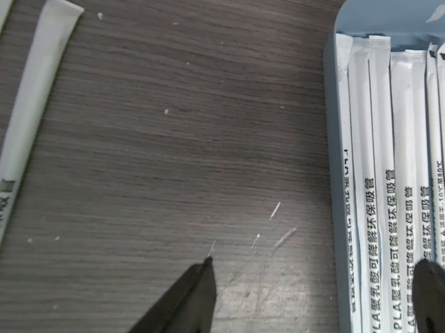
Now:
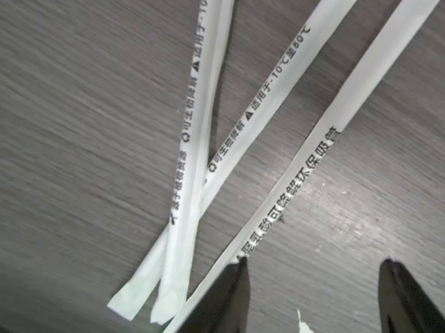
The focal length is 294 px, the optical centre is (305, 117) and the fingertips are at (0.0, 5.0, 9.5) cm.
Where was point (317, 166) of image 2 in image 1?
[7, 224]
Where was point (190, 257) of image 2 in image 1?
out of view
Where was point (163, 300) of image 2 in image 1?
out of view
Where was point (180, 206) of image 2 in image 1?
out of view
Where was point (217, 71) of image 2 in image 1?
out of view
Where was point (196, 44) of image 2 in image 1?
out of view
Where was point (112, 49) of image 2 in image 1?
out of view
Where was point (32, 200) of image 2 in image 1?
out of view
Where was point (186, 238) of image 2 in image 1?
out of view
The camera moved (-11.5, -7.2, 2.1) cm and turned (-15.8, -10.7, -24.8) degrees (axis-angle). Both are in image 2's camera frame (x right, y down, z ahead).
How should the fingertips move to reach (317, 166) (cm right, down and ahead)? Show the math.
Match in image 1: (7, 224)
Lens distortion: small
With the camera's turn undone = (7, 224) rotated by (15.8, 10.7, 24.8) degrees = (103, 30)
Shift in x = 103 − 317 = -214 px
Pixels from centre = 103 − 305 = -202 px
Depth = (focal length × move right − pixels from centre × move ahead) / shift = (294 × (-11.5) − (-202) × 2.1) / (-214) = (-3381 − (-424.2)) / (-214) = -2956.8 / (-214) = 13.8 cm
Right of the camera = (x − centre x) × depth / focal length = (317 − 305) × 13.8 / 294 = 0.6 cm
Down from the camera = (y − centre y) × depth / focal length = (166 − 117) × 13.8 / 294 = 2.3 cm
From the fingertips = (right, down, depth) − fingertips = (0.6, 2.3, 13.8) − (0.0, 5.0, 9.5) = (0.6, -2.7, 4.3) cm
Would the fingertips close on that exact spot? no
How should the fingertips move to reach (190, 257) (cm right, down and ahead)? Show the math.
Match in image 1: out of view, so can't triangulate
Depth by eye ≈ 14.3 cm
Right of the camera ≈ -5.6 cm
Down from the camera ≈ 6.4 cm
From the fingertips = (right, down, depth) − fingertips = (-5.6, 6.4, 14.3) − (0.0, 5.0, 9.5) = (-5.6, 1.4, 4.8) cm
Would the fingertips close on that exact spot? no
